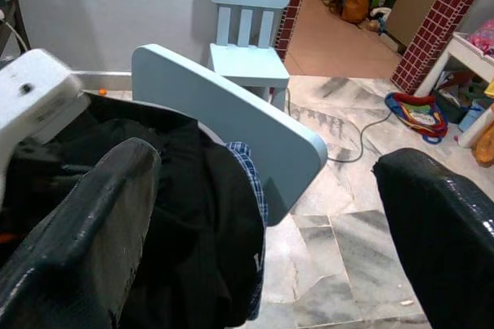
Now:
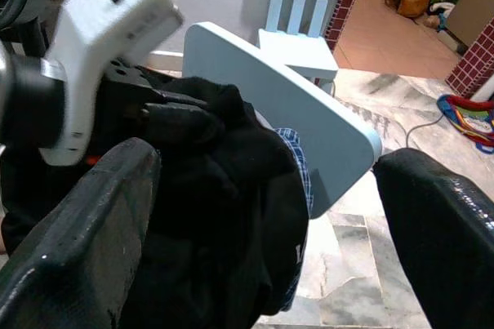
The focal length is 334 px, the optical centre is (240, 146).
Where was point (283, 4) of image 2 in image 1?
[231, 18]
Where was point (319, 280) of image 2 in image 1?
[291, 284]
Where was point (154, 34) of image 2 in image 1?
moved
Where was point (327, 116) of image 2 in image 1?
[274, 127]
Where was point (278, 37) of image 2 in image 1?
[229, 50]
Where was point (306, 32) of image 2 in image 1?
[256, 43]
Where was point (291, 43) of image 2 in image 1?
[243, 55]
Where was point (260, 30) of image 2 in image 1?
[212, 44]
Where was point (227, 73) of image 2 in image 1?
[176, 93]
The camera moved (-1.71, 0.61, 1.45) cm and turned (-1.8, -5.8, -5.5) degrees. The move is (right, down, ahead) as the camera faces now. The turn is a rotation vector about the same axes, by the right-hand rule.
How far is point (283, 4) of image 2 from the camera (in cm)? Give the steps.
Same point in image 1: (231, 18)
Lens distortion: small
With the camera's turn undone = (231, 18) rotated by (1.8, 5.8, 5.5) degrees = (278, 7)
Parallax in x = 278 - 283 = -5 px, too small to triangulate
Estimated depth: about 131.7 cm
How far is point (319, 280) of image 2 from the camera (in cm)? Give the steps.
Same point in image 1: (291, 284)
Lens distortion: small
With the camera's turn undone = (291, 284) rotated by (1.8, 5.8, 5.5) degrees = (312, 280)
Parallax in x = 312 - 319 = -7 px, too small to triangulate
Estimated depth: about 98.8 cm
